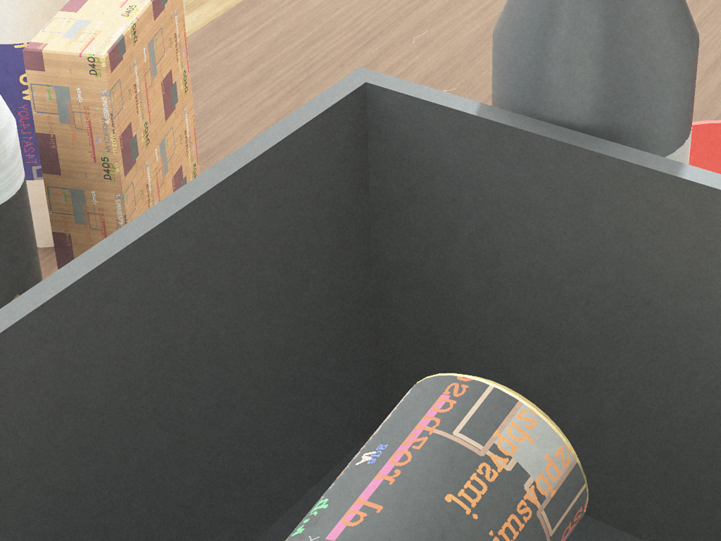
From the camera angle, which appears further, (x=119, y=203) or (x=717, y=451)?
(x=119, y=203)

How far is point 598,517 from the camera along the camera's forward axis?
2.188 ft

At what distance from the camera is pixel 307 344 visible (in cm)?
65.2

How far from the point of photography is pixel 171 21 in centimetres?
75.8

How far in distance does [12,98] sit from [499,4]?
1.255 feet

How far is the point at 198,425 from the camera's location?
606mm

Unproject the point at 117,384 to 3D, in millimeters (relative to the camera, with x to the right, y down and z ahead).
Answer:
(-81, 38, 558)

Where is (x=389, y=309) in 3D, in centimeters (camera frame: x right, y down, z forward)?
(1.2, 1.6, 68.1)

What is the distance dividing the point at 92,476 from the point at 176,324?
0.193 ft

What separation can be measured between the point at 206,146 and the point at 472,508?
0.498 m

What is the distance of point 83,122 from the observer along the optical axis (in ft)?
2.330

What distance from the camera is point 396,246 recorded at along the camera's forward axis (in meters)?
0.661

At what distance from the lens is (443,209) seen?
636mm

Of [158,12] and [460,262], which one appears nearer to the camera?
[460,262]

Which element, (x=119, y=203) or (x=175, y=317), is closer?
(x=175, y=317)

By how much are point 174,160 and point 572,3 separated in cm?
25.9

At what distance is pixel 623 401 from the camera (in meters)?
0.628
